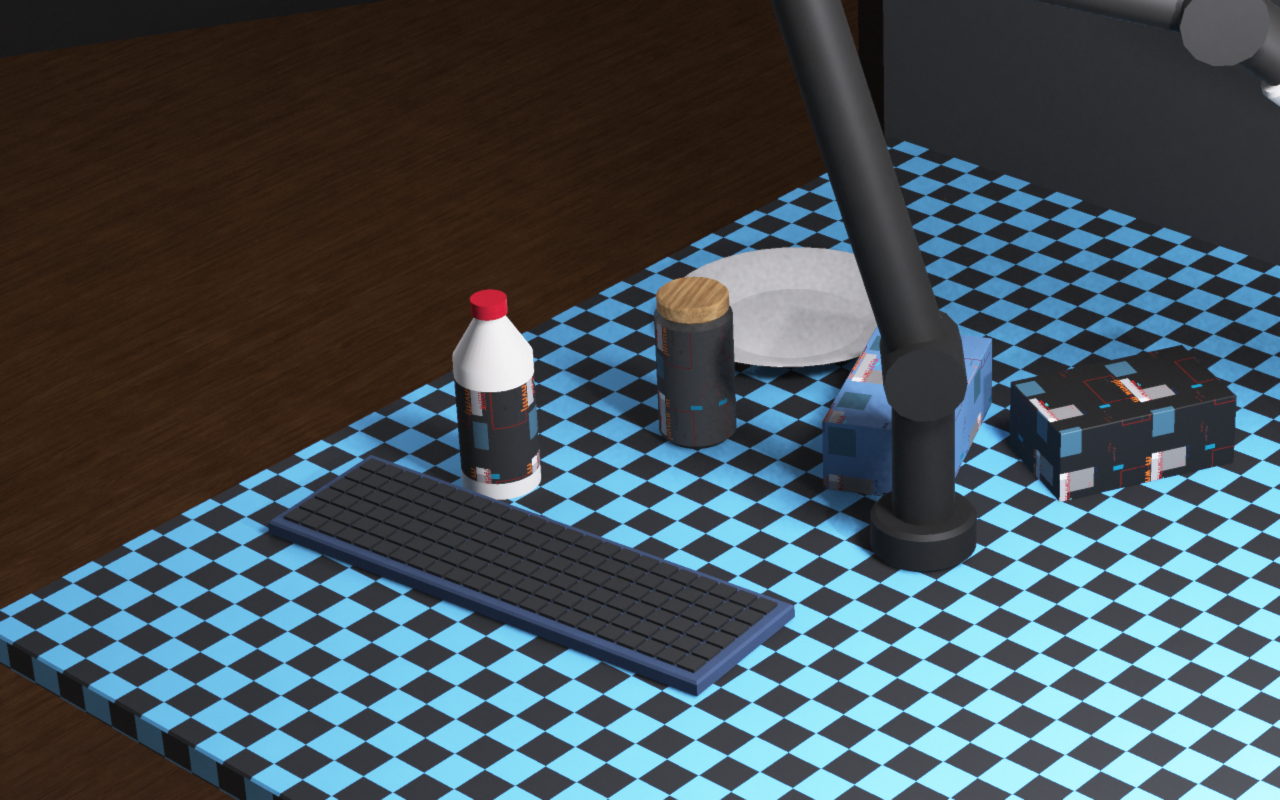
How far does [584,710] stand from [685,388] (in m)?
0.39

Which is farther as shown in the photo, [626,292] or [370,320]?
[370,320]

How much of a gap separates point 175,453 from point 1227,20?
8.324 ft

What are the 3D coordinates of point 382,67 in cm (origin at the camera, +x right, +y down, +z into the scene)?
(-44.6, -57.6, 584.7)

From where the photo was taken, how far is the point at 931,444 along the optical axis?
2637mm

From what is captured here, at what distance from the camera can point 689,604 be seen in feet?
8.62

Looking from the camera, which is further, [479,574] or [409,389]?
[409,389]

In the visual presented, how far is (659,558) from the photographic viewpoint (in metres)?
2.69

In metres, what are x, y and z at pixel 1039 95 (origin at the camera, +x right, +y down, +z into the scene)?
(0.383, -0.292, 3.232)

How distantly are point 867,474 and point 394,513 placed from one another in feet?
1.28

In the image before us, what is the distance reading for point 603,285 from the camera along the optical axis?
16.711 ft

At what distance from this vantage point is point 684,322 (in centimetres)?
280.1

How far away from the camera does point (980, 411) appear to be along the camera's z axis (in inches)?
112.89

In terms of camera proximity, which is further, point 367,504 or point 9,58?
point 9,58

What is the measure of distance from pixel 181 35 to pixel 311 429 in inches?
58.33

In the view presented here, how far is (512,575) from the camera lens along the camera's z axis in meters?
2.67

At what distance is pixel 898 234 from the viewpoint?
2553 mm
